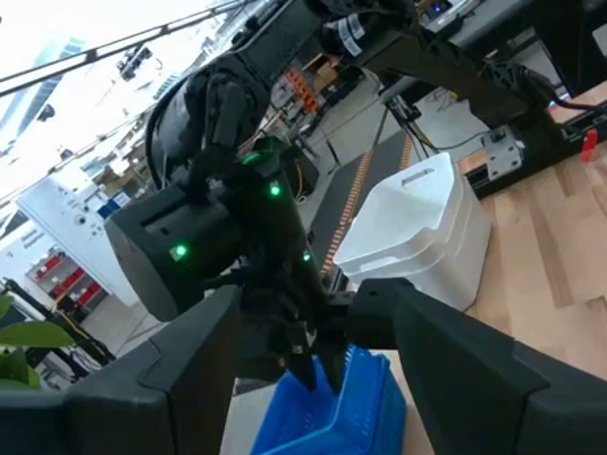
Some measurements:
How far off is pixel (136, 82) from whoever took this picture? 484 centimeters
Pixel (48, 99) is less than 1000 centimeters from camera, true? Yes
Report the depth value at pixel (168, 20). 460 centimeters
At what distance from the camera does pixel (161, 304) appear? 27 centimeters
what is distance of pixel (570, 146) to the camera 64 centimeters
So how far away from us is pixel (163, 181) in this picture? 32 centimeters
